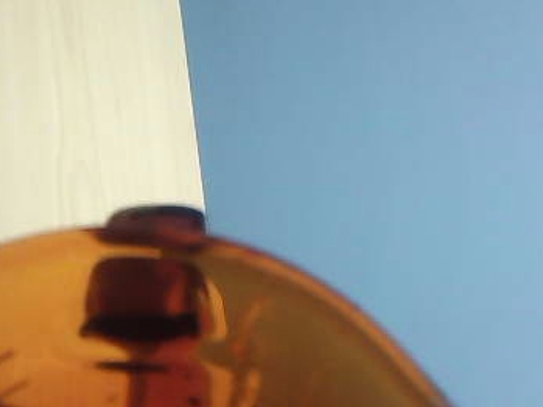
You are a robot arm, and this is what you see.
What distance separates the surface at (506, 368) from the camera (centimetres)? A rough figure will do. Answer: I'd estimate 57 cm.
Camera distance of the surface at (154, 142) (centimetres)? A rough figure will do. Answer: Close to 61 cm.
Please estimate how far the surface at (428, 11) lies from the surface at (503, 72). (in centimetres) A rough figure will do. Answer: approx 8 cm
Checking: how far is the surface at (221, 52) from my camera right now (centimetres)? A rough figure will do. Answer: About 69 cm.
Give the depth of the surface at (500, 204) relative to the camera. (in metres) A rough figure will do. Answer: Its depth is about 0.58 m.
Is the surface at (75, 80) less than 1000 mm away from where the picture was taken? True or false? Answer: true
